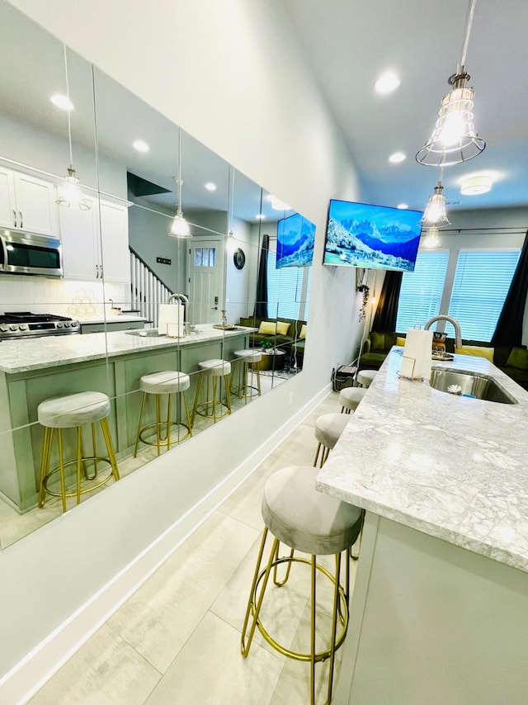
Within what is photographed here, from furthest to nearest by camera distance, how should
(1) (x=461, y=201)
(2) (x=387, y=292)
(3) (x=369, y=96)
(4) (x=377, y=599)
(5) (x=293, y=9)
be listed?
1. (2) (x=387, y=292)
2. (1) (x=461, y=201)
3. (3) (x=369, y=96)
4. (5) (x=293, y=9)
5. (4) (x=377, y=599)

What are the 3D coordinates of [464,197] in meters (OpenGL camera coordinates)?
(3.29, 2.54, -4.53)

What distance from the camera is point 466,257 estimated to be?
529cm

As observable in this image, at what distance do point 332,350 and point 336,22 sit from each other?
3.28 meters

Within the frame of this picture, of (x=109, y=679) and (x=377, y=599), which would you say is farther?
(x=109, y=679)

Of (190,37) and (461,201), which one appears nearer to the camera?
(190,37)

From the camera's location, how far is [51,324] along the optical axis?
96 centimetres

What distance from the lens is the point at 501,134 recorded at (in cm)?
287

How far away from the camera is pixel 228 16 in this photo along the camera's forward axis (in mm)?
1367

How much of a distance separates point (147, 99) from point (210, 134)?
391mm

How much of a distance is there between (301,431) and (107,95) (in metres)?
2.97

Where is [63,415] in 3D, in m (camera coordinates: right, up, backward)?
(-0.73, -0.23, -1.01)

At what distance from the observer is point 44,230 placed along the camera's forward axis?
904 mm

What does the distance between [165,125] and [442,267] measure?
5.96 m

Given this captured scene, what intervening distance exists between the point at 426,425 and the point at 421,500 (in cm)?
50

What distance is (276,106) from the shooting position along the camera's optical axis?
1877 mm

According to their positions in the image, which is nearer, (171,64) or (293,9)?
(171,64)

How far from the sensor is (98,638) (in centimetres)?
118

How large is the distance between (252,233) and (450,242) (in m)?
5.21

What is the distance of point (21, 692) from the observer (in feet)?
3.21

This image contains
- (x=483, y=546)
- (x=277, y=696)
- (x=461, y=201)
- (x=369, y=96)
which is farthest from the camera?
(x=461, y=201)

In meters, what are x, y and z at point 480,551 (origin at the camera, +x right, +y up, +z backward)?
(0.43, -0.39, -0.55)

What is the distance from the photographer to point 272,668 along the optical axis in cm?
112
